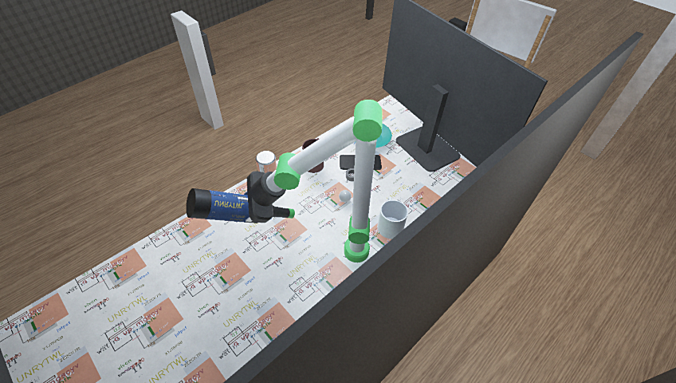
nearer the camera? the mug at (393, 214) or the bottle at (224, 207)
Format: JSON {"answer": "bottle"}
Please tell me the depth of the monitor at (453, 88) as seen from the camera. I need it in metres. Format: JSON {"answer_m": 1.25}
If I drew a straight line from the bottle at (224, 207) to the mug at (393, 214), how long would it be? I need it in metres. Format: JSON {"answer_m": 0.55}
